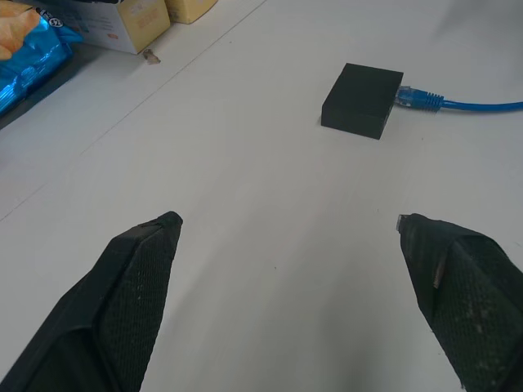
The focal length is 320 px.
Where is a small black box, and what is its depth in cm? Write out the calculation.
Location: (358, 104)
Endpoints: (331, 91), (391, 106)
Size in pixels = sqrt((391 - 331)^2 + (106 - 91)^2) = 62 px
Real size: about 4.3 cm
Depth = focal length * real size / size in pixels = 320 * 4.3 / 62 = 22.2 cm
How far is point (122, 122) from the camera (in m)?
0.276
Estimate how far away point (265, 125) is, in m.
0.250
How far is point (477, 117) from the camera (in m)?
0.227
